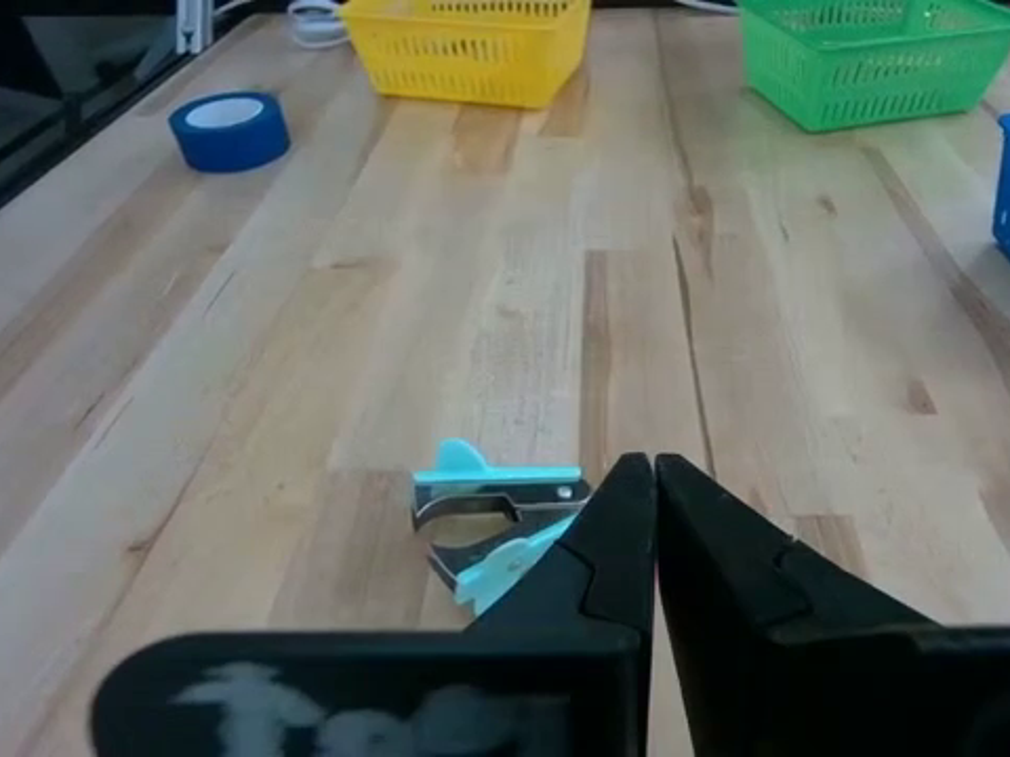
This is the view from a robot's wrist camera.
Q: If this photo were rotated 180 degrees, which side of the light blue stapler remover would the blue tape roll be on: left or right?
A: Right.
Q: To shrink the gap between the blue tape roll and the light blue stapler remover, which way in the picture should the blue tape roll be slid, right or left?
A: Right.
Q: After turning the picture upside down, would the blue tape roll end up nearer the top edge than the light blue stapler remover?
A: No.
